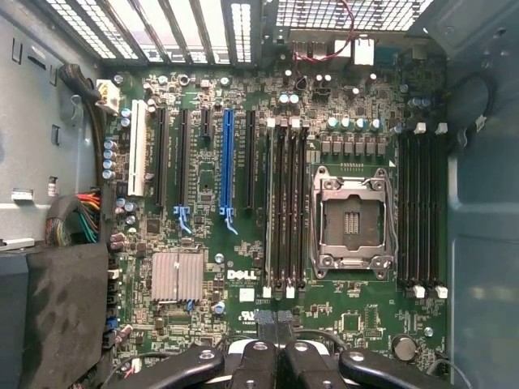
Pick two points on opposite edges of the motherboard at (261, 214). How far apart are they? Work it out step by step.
Real size ≈ 30.8 cm
Opposite edges: (117, 218), (444, 211)
Size in pixels = sqrt((444 - 117)^2 + (218 - 211)^2) = 327 px
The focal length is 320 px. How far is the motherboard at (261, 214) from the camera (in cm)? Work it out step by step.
Distance from the camera = focal length * real size / size in pixels = 320 * 30.8 / 327 = 30.1 cm
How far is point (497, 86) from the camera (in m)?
0.244
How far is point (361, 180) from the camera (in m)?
0.297
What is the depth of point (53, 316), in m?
0.199
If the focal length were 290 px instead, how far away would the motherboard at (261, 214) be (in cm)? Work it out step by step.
Distance from the camera = focal length * real size / size in pixels = 290 * 30.8 / 327 = 27.3 cm
